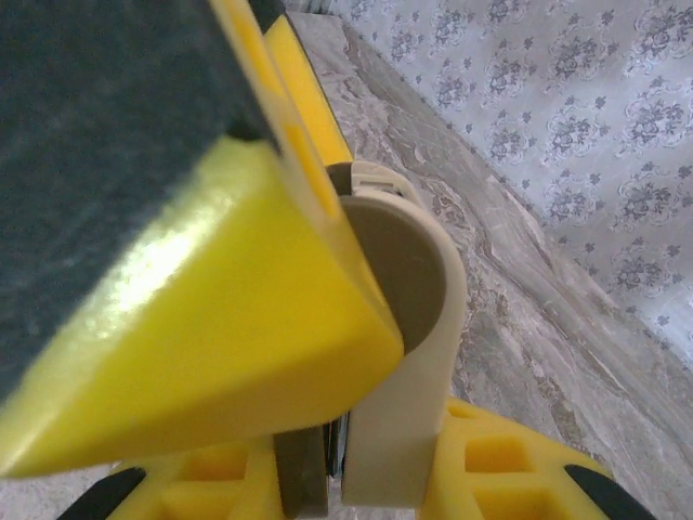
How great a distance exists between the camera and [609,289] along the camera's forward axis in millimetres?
520

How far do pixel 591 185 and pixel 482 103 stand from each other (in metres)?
0.184

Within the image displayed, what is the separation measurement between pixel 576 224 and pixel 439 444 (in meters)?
0.549

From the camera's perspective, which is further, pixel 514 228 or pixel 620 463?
pixel 514 228

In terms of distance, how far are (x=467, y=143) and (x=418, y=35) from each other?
0.597 ft

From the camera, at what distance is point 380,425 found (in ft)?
0.209

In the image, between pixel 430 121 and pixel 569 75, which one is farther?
pixel 430 121

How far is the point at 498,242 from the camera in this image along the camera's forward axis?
0.493 m

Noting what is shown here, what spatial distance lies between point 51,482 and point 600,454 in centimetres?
40.0

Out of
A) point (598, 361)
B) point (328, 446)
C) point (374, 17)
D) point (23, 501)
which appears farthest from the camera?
point (374, 17)

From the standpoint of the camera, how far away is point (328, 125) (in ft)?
0.319

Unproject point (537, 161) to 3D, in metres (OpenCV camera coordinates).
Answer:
(0.249, -0.130, 0.554)

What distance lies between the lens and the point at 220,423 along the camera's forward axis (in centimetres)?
4.1

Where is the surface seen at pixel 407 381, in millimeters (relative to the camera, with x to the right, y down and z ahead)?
(9, 17, 61)

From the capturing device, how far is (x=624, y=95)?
0.464m

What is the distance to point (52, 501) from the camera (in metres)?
0.212

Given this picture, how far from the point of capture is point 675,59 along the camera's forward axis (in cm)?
42.4

